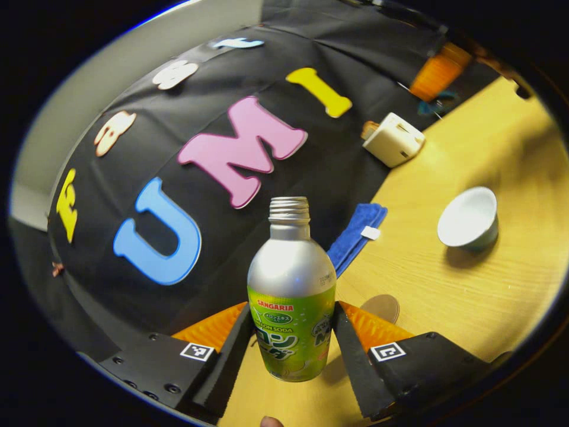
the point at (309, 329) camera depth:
9.6cm
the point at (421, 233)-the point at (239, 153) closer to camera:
The point at (421, 233)
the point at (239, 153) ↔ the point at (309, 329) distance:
61.9cm
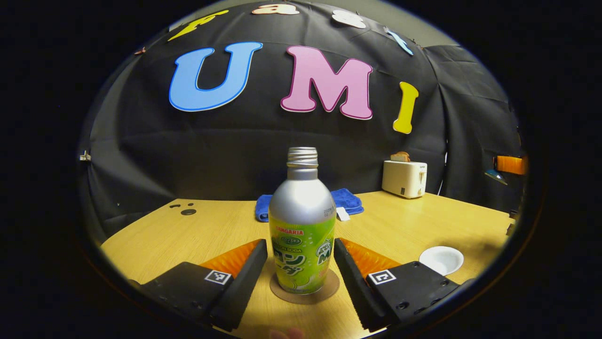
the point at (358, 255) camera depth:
10.6cm
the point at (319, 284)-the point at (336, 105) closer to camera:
The point at (319, 284)
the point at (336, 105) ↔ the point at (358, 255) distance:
60.9cm
